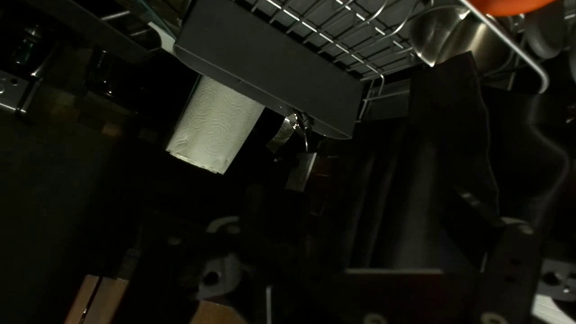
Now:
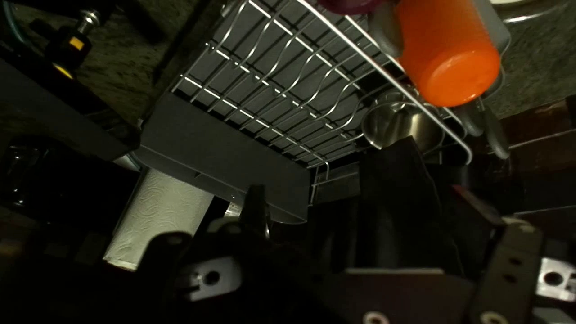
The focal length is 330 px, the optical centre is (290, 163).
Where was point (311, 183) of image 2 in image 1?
[363, 97]
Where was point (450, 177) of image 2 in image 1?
[515, 107]
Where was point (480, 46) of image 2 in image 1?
out of view
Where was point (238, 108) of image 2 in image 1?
[282, 7]
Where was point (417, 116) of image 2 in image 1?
[483, 26]
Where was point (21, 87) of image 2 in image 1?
out of view
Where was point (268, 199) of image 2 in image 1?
[311, 111]
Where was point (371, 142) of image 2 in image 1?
[419, 55]
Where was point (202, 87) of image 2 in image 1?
out of view
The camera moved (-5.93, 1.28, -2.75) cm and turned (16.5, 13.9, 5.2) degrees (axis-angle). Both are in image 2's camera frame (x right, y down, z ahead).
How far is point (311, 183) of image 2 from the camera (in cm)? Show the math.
Same point in image 1: (363, 97)
Lens distortion: small
Corrected for the turn = (363, 97) rotated by (-16.5, -13.9, -5.2) degrees = (279, 191)
Parallax in x = 279 − 311 = -32 px
Pixels from centre = 279 − 290 = -11 px
Depth = (focal length × move right − pixels from centre × move ahead) ÷ parallax = (330 × (-5.93) − (-11) × (-2.75)) ÷ (-32) = (-1956.9 − 30.25) ÷ (-32) = -1987.15 ÷ (-32) = 62.1 cm
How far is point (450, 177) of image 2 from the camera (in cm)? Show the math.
Same point in image 1: (515, 107)
Lens distortion: small
Corrected for the turn = (515, 107) rotated by (-16.5, -13.9, -5.2) degrees = (409, 190)
Parallax in x = 409 − 450 = -41 px
Pixels from centre = 409 − 290 = 119 px
Depth = (focal length × move right − pixels from centre × move ahead) ÷ parallax = (330 × (-5.93) − 119 × (-2.75)) ÷ (-41) = (-1956.9 − (-327.25)) ÷ (-41) = -1629.65 ÷ (-41) = 39.7 cm
